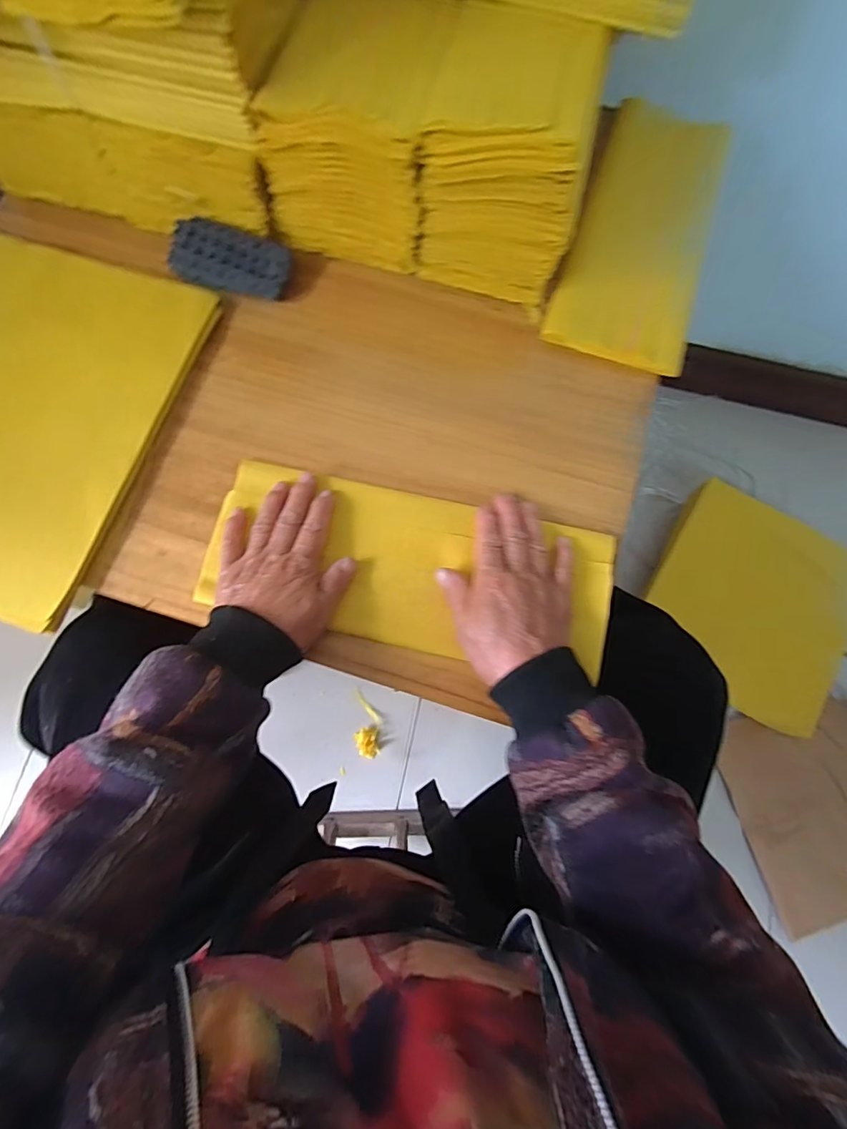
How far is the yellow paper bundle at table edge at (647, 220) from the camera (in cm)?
48.2
